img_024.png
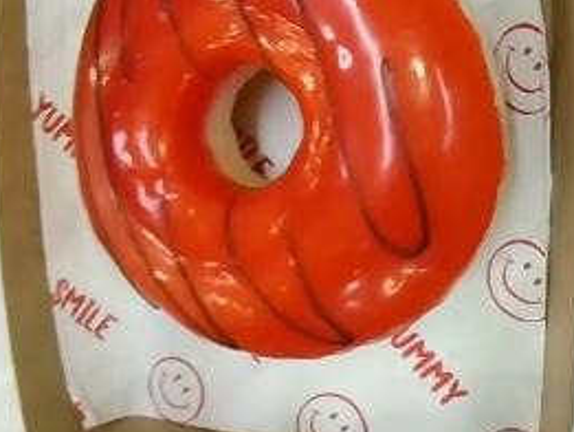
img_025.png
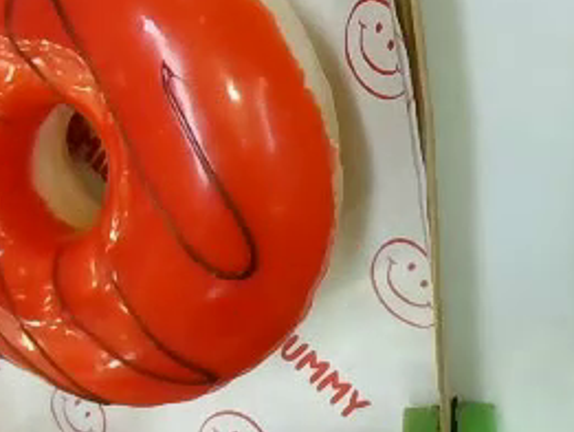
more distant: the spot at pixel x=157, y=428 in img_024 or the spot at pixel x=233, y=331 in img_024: The spot at pixel x=157, y=428 in img_024
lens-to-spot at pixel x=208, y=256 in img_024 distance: 15.5 centimeters
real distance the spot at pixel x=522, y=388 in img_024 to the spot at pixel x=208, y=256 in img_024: 7.6 centimeters
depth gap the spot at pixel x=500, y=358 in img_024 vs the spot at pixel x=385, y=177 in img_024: 3.3 centimeters
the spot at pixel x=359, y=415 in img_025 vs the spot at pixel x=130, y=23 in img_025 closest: The spot at pixel x=130, y=23 in img_025
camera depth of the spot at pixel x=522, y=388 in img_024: 16.9 centimeters
